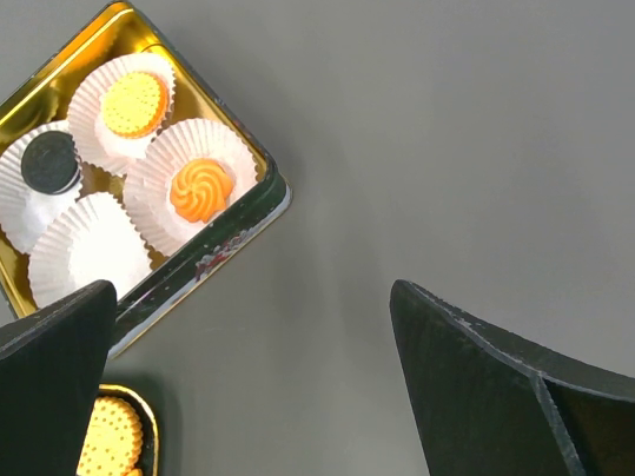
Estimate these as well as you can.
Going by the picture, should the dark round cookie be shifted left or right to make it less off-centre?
right
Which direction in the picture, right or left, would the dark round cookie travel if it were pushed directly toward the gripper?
right
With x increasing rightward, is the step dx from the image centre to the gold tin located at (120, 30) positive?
no
